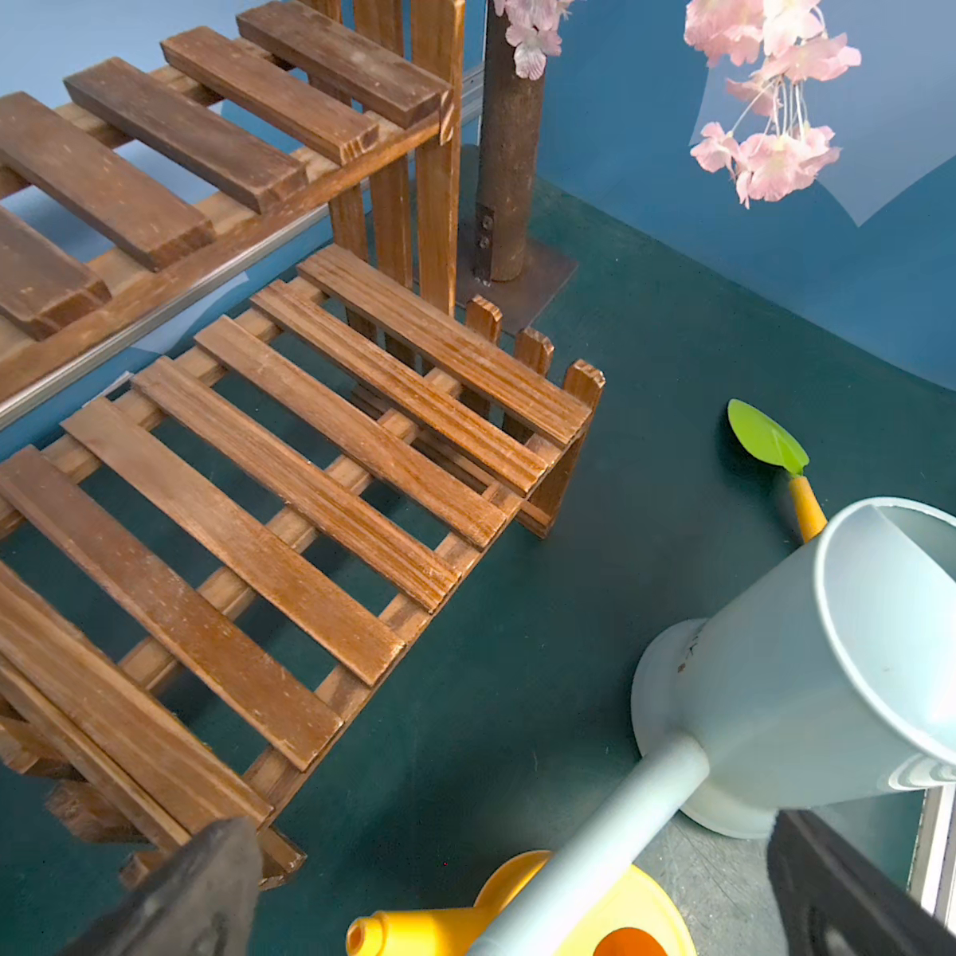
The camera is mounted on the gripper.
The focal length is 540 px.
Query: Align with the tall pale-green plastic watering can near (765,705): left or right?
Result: right
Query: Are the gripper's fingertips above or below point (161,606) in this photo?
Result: below
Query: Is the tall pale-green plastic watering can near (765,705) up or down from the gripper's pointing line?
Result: down
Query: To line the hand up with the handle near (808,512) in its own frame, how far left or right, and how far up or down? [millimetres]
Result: 250 mm right, then 124 mm down
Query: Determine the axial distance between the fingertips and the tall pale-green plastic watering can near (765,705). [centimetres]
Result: roughly 12.5 cm
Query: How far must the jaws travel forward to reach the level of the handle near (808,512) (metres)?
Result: roughly 0.341 m
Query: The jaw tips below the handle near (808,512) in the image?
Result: yes
